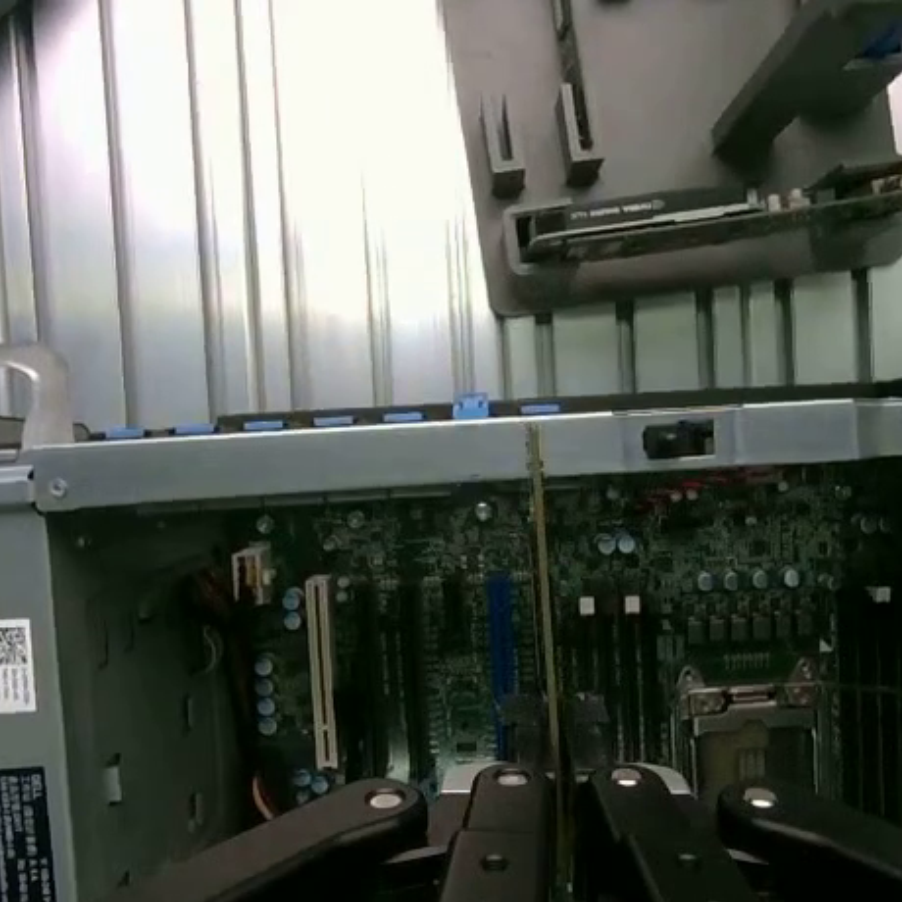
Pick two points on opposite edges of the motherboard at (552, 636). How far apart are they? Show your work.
Actual size ≈ 27.6 cm
Endpoints: (252, 646), (840, 627)
Size in the image = √((840 - 252)² + (646 - 627)²) = 588 px
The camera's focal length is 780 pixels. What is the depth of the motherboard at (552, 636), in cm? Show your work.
Distance from the camera = focal length × actual size / size in the image = 780 × 27.6 / 588 = 36.6 cm
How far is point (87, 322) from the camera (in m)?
0.36
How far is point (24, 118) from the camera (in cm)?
36.0
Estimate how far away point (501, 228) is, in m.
0.36
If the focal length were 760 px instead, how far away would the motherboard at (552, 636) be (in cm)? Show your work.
Distance from the camera = focal length × actual size / size in the image = 760 × 27.6 / 588 = 35.7 cm
